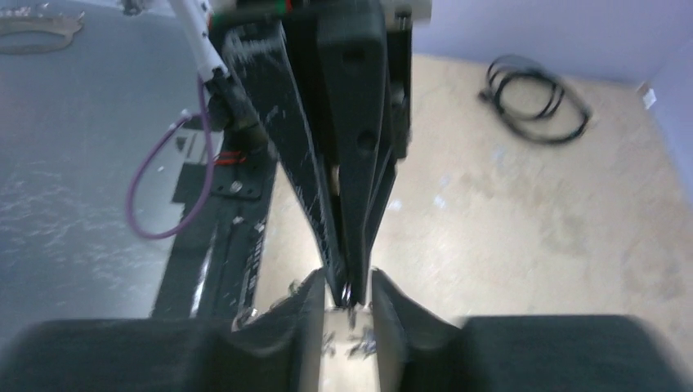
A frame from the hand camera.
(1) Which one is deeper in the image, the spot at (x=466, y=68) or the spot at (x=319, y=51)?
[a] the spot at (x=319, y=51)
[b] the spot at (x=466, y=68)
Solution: b
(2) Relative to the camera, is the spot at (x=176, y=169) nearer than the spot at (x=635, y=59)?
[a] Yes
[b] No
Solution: a
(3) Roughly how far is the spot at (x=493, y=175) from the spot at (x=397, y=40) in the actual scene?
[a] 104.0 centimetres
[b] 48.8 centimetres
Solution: b
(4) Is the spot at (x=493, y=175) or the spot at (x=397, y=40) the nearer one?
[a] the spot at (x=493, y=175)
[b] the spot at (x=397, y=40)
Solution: b
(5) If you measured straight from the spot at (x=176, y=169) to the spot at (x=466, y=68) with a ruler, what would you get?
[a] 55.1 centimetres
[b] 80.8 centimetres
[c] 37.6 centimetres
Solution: a
